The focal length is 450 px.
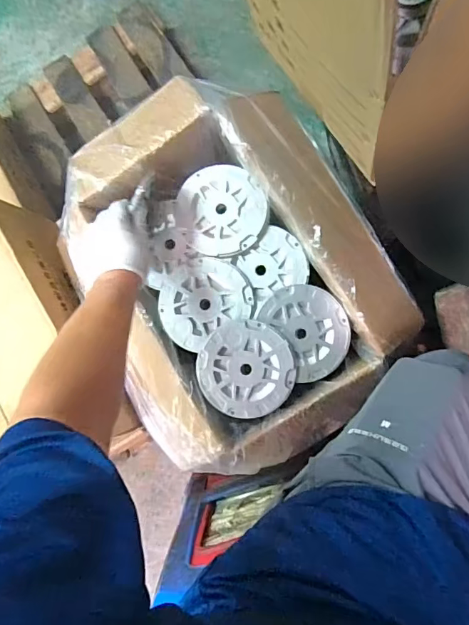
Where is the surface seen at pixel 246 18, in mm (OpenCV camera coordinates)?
(33, -767, 1174)

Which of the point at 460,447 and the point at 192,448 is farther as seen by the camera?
the point at 192,448

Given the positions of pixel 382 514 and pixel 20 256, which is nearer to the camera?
pixel 382 514

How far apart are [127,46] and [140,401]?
943 mm

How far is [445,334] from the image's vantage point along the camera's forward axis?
763 mm

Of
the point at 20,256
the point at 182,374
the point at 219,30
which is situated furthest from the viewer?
the point at 219,30

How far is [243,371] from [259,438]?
3.73 inches

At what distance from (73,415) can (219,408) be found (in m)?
0.289

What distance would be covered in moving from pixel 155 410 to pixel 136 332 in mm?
123

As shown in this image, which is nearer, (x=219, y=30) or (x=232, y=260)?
(x=232, y=260)

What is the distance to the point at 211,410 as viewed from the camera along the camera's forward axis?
64.4cm

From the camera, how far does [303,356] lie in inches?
25.42

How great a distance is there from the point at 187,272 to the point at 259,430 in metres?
0.250

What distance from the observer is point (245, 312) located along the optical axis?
2.129 ft

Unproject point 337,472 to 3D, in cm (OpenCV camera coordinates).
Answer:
(10.1, 15.7, 44.3)

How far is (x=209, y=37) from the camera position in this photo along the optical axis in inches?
48.58

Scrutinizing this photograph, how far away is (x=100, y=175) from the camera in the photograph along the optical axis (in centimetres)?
67.9

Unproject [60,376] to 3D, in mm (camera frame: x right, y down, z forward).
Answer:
(-153, 56, 396)

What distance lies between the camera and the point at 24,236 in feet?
2.417

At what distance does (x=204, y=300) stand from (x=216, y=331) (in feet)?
0.165

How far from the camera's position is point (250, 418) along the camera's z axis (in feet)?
2.116

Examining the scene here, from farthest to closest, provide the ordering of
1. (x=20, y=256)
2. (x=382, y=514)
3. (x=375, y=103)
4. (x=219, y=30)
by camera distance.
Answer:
(x=219, y=30) → (x=375, y=103) → (x=20, y=256) → (x=382, y=514)

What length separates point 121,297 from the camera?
0.485 metres
